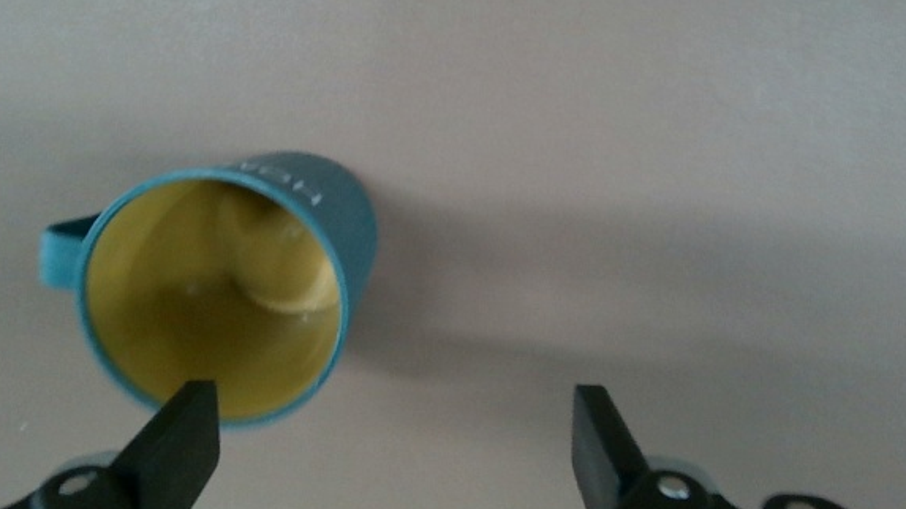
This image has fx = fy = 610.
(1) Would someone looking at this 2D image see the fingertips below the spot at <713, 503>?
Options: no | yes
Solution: no
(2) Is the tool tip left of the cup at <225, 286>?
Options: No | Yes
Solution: No
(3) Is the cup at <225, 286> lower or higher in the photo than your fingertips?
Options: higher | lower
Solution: higher
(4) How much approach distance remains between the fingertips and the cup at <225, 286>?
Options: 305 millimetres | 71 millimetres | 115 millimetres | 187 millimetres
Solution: 115 millimetres
